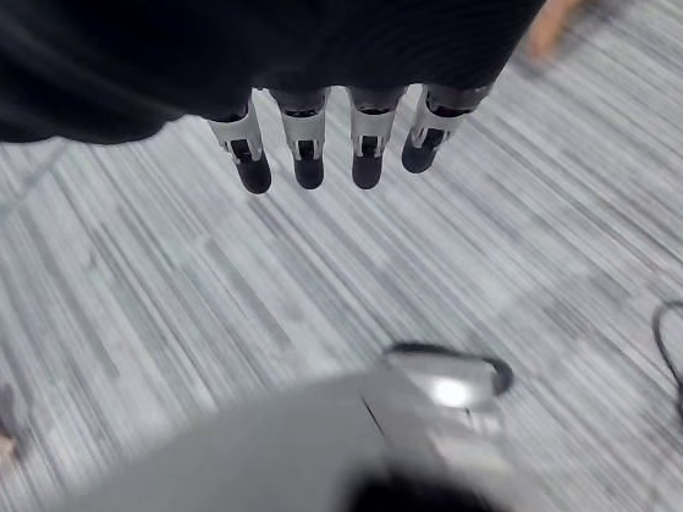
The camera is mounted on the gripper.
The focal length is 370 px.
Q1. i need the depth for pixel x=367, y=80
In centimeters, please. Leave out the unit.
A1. 7.8

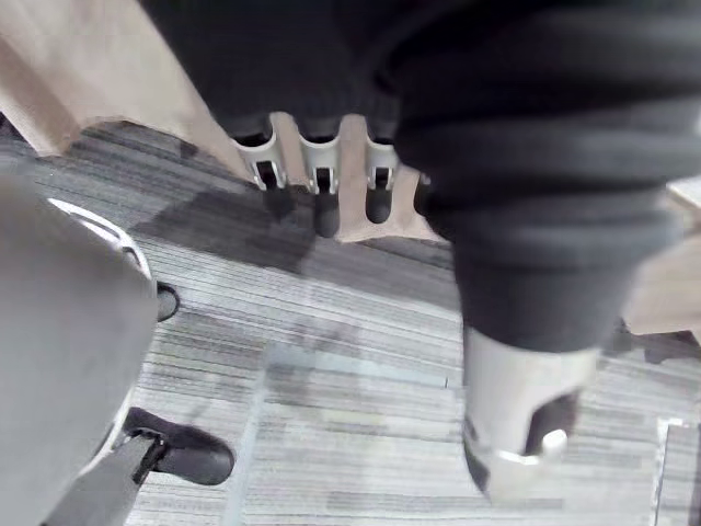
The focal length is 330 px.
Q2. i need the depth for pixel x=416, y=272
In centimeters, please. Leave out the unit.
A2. 63.3

